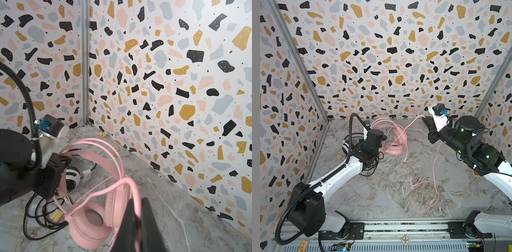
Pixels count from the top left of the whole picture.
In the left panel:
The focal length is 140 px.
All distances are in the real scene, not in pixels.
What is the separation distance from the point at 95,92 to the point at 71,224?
0.640m

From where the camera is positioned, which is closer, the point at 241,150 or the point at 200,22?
the point at 200,22

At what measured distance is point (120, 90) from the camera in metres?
0.711

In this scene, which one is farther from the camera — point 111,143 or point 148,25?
point 111,143

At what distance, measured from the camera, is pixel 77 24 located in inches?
26.78

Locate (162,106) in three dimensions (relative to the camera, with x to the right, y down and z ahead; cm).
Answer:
(15.6, -7.9, 59.4)

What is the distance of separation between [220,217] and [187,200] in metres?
0.155

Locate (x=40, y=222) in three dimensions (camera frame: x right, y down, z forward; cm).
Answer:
(-26.9, 28.7, 47.9)

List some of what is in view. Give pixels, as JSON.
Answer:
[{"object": "pink cable", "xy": [135, 194]}]

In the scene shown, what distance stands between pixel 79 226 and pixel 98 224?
0.151ft

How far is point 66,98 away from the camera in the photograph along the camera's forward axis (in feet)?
2.672

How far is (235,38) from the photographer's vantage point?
378mm

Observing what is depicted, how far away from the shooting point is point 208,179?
1.843ft

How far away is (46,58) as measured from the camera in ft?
2.155

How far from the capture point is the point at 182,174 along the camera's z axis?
0.638m

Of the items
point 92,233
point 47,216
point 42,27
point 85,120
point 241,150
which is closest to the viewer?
point 92,233

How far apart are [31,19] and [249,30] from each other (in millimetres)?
735

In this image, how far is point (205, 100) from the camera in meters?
0.479
